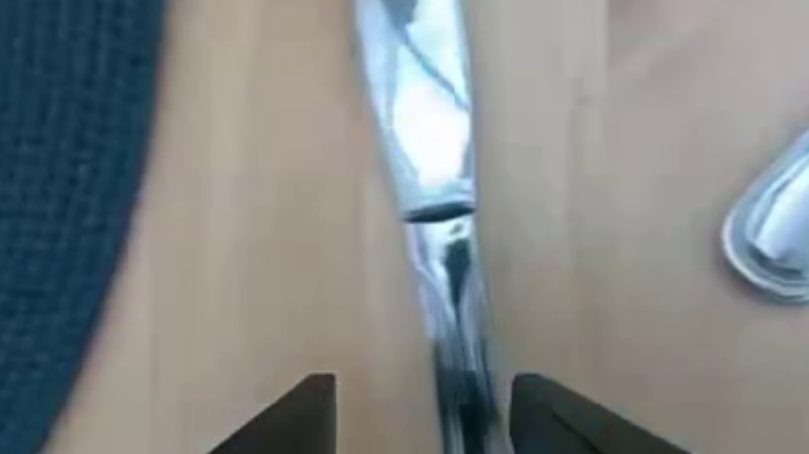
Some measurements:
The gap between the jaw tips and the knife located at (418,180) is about 3.9 centimetres.
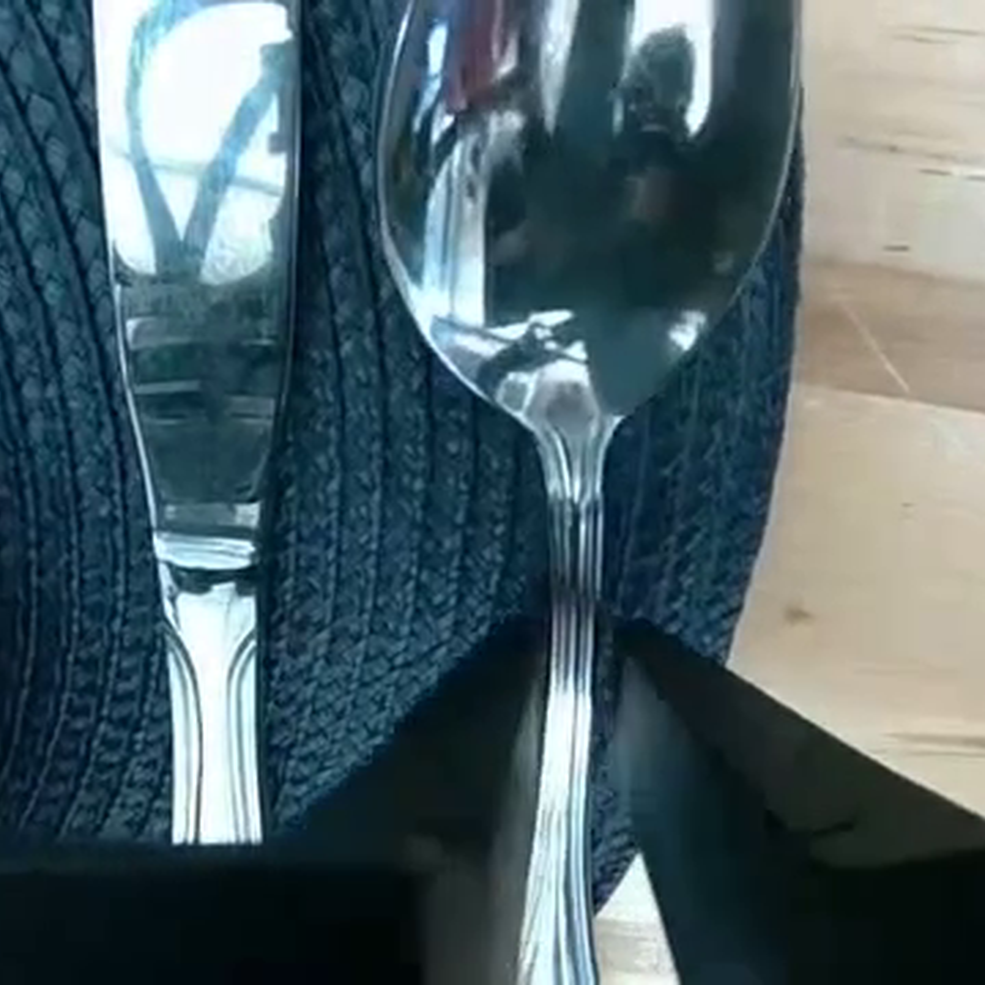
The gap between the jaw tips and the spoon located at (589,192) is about 5.5 centimetres.
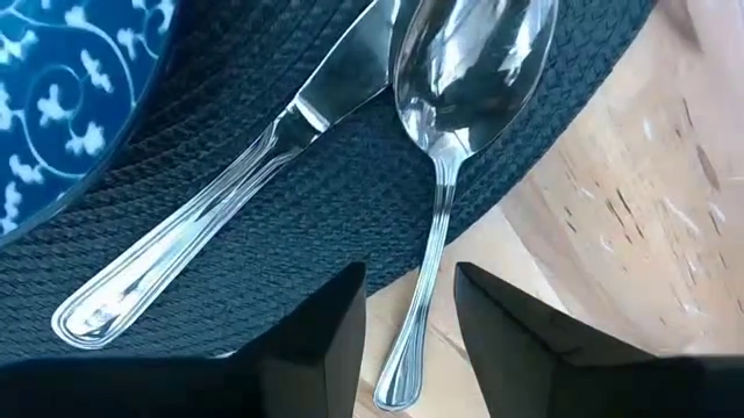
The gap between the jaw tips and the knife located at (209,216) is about 6.2 centimetres.
